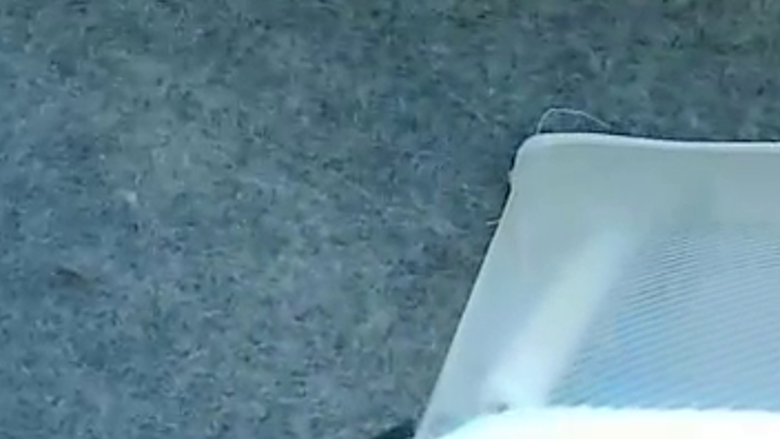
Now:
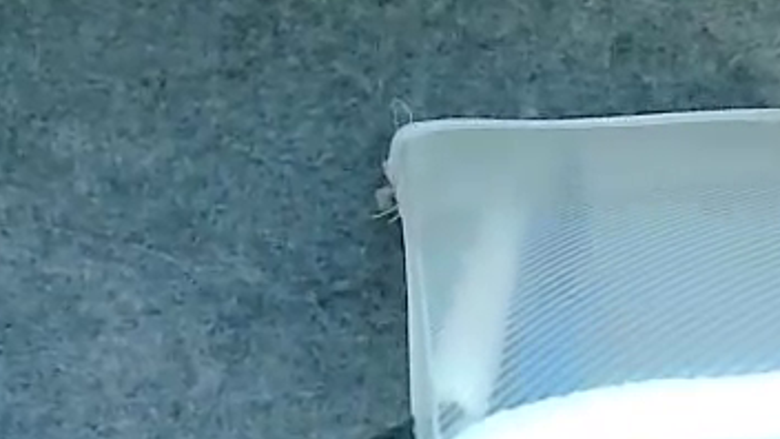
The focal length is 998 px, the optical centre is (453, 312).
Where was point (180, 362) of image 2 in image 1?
[354, 297]
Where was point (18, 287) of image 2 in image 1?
[209, 188]
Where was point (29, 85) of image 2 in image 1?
out of view
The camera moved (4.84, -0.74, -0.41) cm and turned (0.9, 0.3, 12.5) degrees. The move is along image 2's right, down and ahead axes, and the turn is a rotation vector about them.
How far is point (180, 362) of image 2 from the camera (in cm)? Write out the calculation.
Same point in image 1: (354, 297)
Lens distortion: small
With the camera's turn undone = (354, 297) rotated by (-0.9, -0.3, -12.5) degrees = (350, 335)
Disparity in x = 350 − 180 = 170 px
Pixels from centre = 350 − 453 = -103 px
Depth = (focal length × move right − pixels from centre × move ahead) ÷ disparity = (998 × 4.84 − (-103) × (-0.41)) ÷ 170 = (4830.32 − 42.23) ÷ 170 = 4788.09 ÷ 170 = 28.2 cm
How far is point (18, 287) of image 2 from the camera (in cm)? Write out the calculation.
Same point in image 1: (209, 188)
Lens distortion: small
With the camera's turn undone = (209, 188) rotated by (-0.9, -0.3, -12.5) degrees = (184, 260)
Disparity in x = 184 − 18 = 166 px
Pixels from centre = 184 − 453 = -269 px
Depth = (focal length × move right − pixels from centre × move ahead) ÷ disparity = (998 × 4.84 − (-269) × (-0.41)) ÷ 166 = (4830.32 − 110.29) ÷ 166 = 4720.03 ÷ 166 = 28.4 cm
